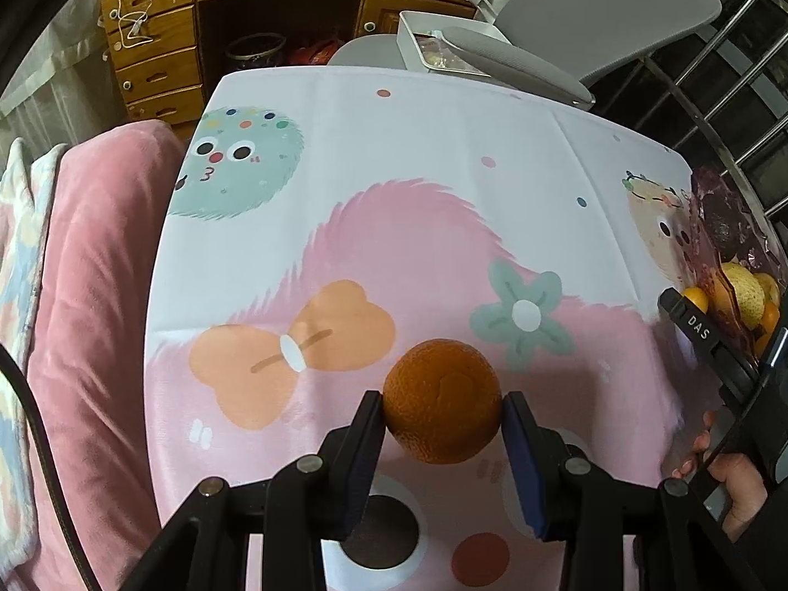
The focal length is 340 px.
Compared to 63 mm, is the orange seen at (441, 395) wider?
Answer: no
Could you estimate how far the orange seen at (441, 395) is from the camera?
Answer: roughly 100 mm
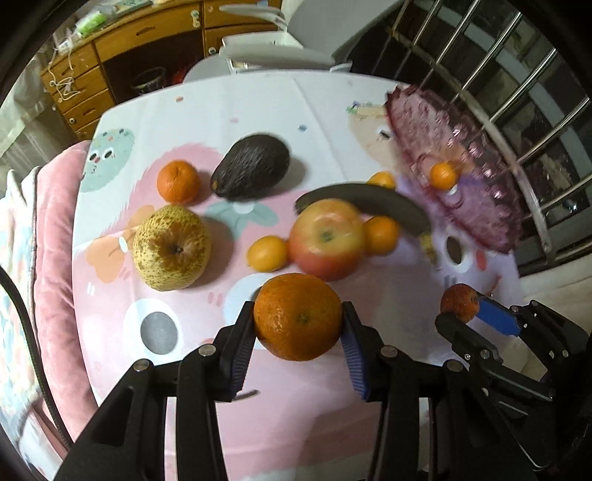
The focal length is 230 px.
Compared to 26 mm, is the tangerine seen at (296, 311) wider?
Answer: yes
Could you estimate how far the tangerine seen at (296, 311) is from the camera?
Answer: roughly 95 mm
